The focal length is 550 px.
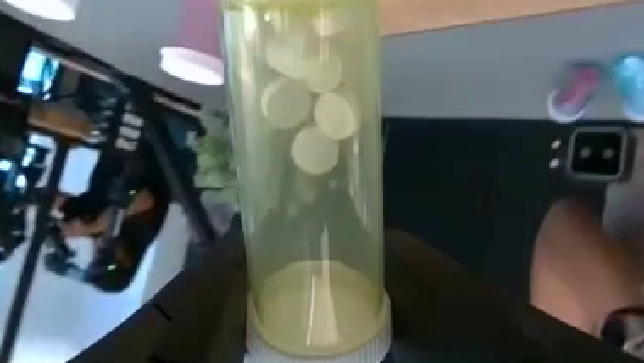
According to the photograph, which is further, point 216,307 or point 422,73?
point 422,73

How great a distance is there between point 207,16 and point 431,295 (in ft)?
0.57

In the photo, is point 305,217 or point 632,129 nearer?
point 305,217

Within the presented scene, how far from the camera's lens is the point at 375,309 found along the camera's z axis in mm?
98

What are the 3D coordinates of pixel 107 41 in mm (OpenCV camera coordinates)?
(-217, -142, 539)

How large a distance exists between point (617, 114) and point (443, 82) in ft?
0.47

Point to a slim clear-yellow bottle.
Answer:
[304, 155]

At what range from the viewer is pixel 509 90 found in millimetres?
471

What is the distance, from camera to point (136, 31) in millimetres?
493

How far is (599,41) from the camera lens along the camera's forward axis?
0.36 meters

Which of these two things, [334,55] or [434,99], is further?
[434,99]

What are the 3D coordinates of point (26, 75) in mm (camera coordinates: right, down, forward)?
(-305, -109, 540)

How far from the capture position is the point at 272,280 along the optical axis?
9.6 centimetres

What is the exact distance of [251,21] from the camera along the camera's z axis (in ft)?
0.27

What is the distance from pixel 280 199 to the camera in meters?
0.09

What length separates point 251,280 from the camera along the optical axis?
0.09 metres

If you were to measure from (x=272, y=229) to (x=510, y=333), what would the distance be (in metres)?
0.04

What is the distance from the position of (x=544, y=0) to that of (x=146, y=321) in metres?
0.22
